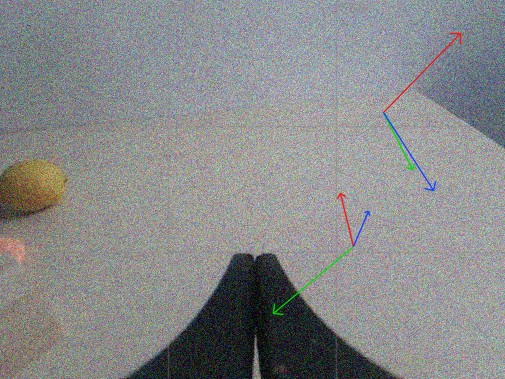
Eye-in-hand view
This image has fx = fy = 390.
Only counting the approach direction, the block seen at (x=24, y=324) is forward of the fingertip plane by 0.124 m.
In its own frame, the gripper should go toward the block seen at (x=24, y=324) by 0.161 m left and 0.123 m down.
